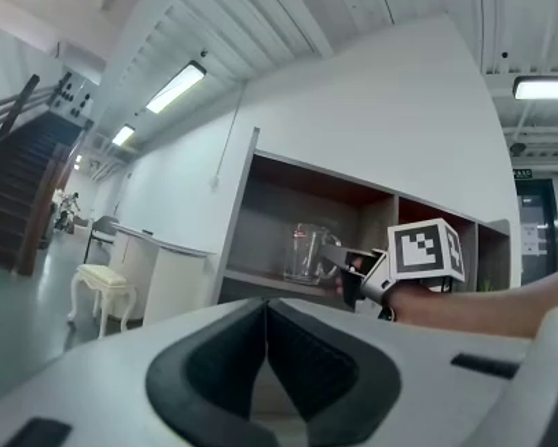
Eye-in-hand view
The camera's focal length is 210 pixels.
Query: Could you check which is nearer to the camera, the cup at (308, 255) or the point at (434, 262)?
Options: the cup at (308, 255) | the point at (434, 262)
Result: the point at (434, 262)
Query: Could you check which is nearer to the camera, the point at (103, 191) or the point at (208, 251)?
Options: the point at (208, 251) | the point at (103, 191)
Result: the point at (208, 251)
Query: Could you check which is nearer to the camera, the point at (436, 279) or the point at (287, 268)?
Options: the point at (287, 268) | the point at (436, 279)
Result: the point at (436, 279)
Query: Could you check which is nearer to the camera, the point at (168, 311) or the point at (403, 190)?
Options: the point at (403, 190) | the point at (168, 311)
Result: the point at (403, 190)
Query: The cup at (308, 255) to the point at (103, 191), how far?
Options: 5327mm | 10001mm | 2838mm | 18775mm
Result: 5327mm
